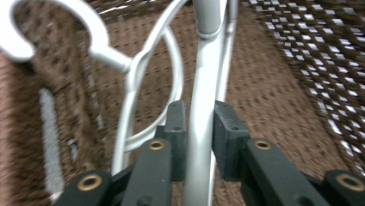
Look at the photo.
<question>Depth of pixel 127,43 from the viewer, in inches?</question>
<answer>Close to 9 inches.</answer>
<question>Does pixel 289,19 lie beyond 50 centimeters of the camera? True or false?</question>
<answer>false</answer>
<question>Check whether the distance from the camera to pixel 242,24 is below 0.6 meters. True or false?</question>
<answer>true</answer>
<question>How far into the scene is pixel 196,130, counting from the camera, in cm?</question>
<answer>It's 9 centimeters away.</answer>
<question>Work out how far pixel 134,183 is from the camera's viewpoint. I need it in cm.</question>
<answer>The camera is 5 centimeters from pixel 134,183.</answer>
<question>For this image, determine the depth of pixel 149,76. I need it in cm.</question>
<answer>It's roughly 22 centimeters from the lens.</answer>
